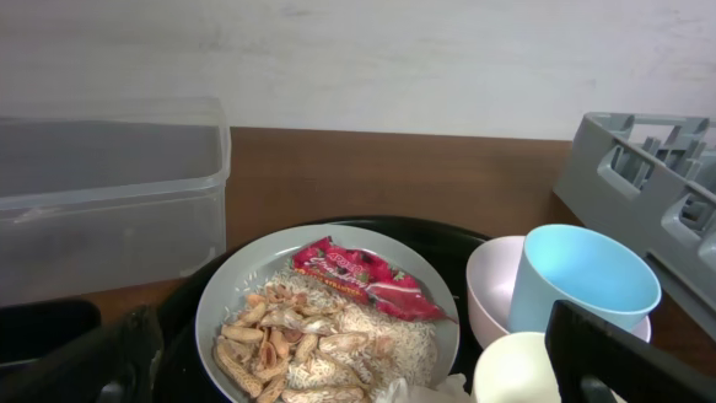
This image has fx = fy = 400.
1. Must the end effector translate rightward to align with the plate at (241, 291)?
No
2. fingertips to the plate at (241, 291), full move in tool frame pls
Left by 9.1 cm; down by 14.3 cm; forward by 17.3 cm
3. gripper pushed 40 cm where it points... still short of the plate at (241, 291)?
No
